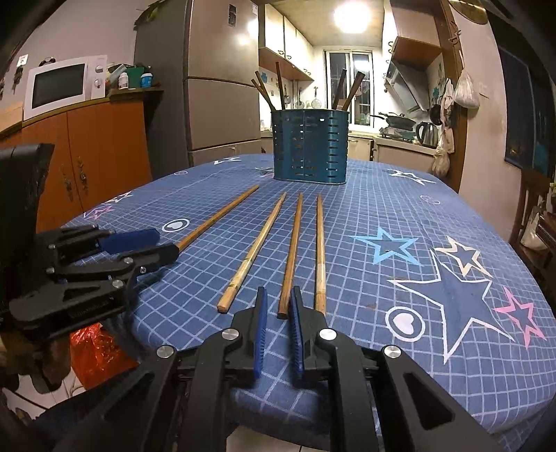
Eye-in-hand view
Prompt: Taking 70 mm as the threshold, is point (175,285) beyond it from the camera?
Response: Yes.

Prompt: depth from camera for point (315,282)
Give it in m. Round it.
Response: 0.14

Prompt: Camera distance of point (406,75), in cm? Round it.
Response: 130

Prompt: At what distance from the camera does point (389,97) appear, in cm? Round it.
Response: 238

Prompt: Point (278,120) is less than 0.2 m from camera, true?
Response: No.

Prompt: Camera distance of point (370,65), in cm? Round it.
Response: 230

